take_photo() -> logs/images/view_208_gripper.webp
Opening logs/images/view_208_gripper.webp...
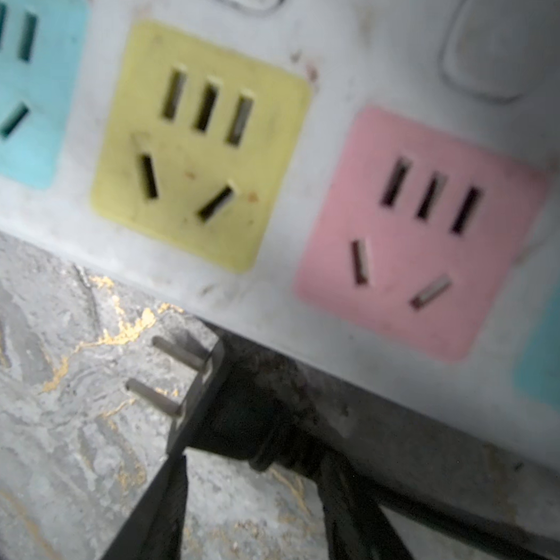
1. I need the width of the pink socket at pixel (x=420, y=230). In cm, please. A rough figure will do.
3
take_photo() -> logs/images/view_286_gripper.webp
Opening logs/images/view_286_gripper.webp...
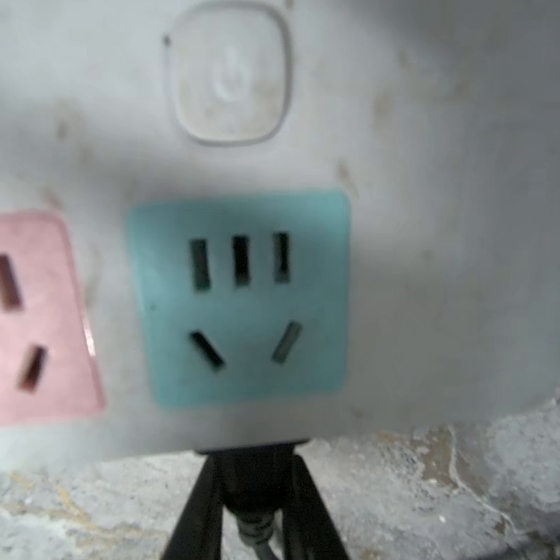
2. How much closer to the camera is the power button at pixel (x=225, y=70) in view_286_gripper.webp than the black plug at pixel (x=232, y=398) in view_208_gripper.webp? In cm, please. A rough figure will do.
4
